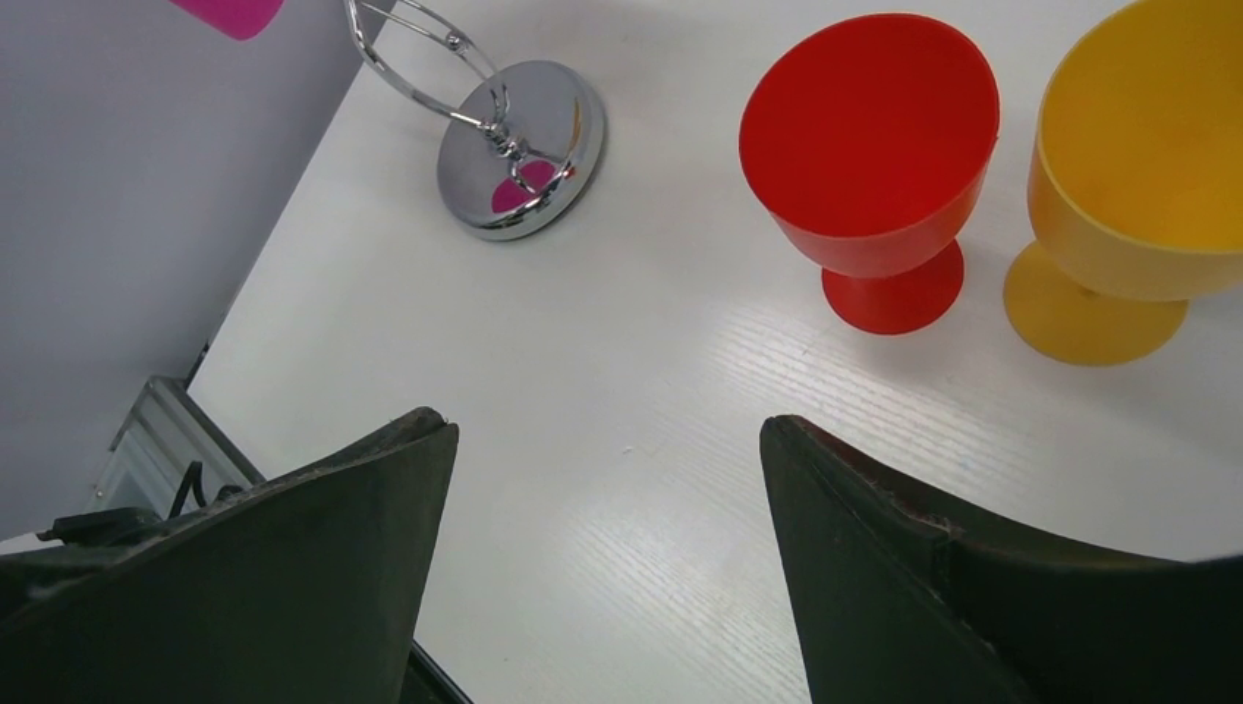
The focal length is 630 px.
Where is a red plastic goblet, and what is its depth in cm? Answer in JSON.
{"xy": [874, 109], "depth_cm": 24.5}
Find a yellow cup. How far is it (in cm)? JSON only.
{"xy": [1136, 162], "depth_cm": 23.2}
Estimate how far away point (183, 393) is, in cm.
62.7
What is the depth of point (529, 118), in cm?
48.7
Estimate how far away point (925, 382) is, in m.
0.34
